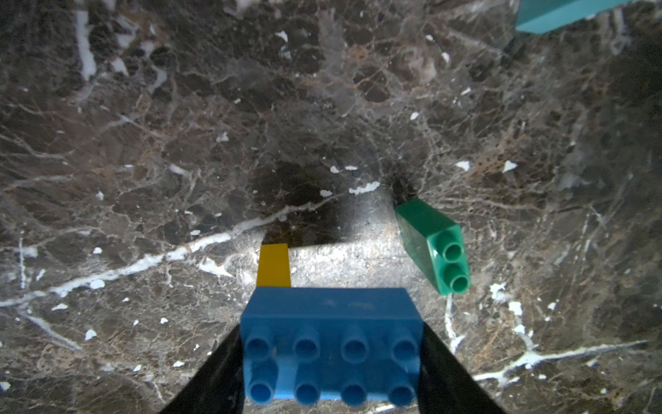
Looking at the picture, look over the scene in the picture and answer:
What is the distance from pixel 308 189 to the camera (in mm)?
130

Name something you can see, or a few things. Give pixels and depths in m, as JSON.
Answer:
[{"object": "blue eight-stud lego brick", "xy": [330, 319], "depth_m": 0.078}, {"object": "dark green two-stud brick", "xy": [430, 244], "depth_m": 0.102}, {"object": "yellow brick", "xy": [274, 264], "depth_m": 0.119}]

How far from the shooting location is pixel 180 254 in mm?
134

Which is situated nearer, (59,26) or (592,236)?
(59,26)

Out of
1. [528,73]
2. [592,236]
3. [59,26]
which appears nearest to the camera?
[59,26]

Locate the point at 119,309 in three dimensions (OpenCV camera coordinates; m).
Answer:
(-0.125, 0.062, 0.141)

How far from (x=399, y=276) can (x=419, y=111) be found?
3.72 inches

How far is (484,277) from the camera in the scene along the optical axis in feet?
0.52

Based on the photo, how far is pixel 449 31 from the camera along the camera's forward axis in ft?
0.37

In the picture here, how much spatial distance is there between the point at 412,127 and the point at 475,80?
0.04m

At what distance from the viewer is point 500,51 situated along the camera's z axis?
0.12 metres

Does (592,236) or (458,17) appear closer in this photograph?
(458,17)

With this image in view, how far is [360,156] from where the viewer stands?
127mm

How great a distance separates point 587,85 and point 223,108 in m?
0.20

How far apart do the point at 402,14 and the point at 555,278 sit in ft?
0.62

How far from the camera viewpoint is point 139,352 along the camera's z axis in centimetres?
15.1

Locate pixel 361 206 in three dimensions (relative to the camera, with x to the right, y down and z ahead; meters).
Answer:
(0.021, 0.003, 0.135)

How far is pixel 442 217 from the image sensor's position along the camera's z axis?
10.9 cm
